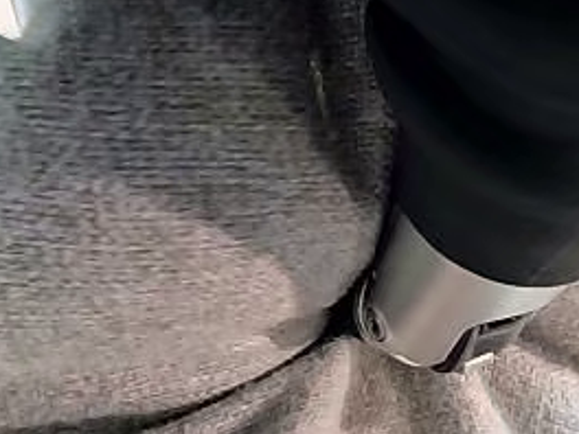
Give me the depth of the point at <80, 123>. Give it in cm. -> 7.3
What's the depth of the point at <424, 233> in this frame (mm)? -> 74
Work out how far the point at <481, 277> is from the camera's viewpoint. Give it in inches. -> 3.0
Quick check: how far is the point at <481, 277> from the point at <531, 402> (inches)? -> 1.7
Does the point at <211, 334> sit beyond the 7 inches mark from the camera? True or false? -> False
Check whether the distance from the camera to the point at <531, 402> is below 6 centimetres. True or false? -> False
